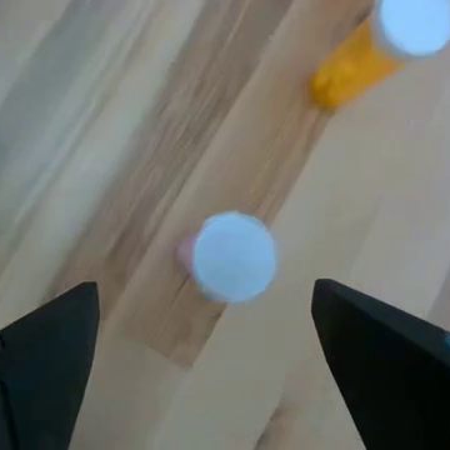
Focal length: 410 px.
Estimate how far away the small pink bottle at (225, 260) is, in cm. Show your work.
True size ≈ 2.9 cm
Opposite edges: (194, 282), (270, 231)
Apparent size = √((270 − 194)² + (282 − 231)²) = 92 px
Distance = focal length × true size ÷ apparent size = 410 × 2.9 ÷ 92 = 12.9 cm
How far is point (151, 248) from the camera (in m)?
0.19
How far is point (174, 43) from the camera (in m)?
0.19
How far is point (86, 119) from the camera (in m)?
0.18
